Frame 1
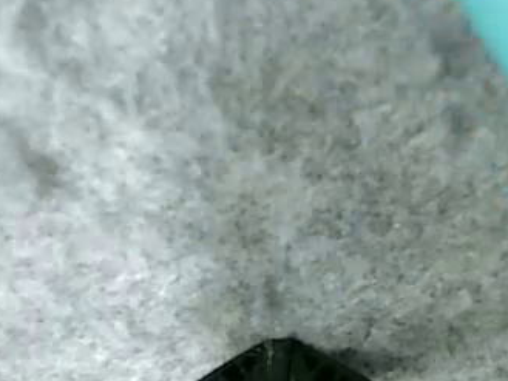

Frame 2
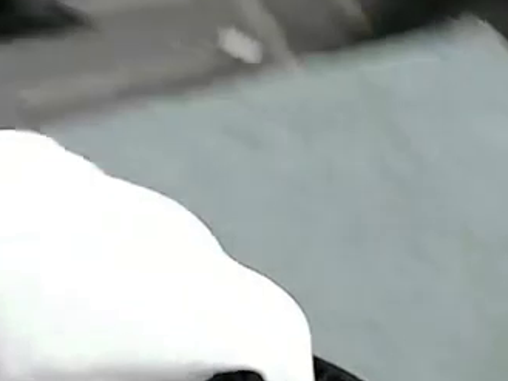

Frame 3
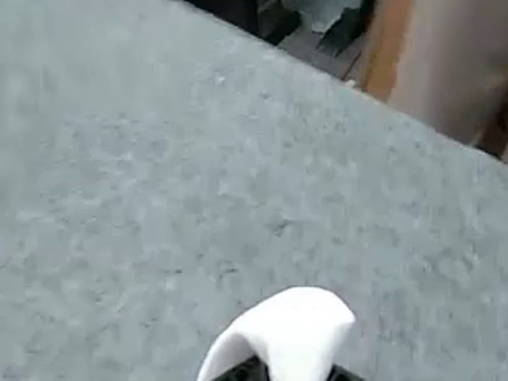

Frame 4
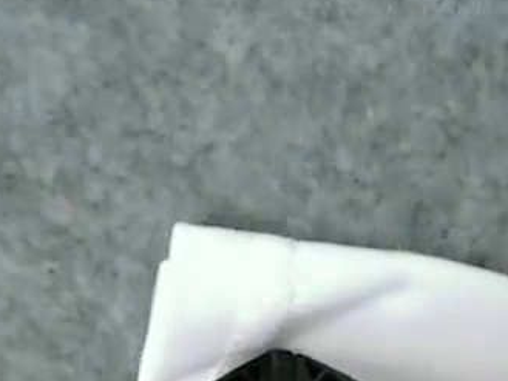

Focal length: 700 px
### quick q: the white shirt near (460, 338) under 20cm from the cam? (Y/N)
Y.

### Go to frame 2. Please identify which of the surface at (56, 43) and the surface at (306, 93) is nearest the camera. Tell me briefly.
Going with the surface at (306, 93).

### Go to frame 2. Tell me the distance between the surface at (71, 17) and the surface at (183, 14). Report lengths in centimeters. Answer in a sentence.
That's roughly 21.4cm.

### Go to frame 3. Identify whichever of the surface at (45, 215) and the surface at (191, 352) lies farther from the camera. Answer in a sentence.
The surface at (45, 215), it's more distant.

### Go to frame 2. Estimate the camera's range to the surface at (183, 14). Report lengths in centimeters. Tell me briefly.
147.7cm, roughly.

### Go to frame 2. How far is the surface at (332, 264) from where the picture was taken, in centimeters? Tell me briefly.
About 43.4cm from the camera.

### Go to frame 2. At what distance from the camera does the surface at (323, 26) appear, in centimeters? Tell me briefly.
Around 147.9cm.

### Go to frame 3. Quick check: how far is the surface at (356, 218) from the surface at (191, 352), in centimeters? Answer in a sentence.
The distance is about 13.0cm.

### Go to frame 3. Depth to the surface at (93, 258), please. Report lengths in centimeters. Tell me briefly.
38.4cm from the camera.

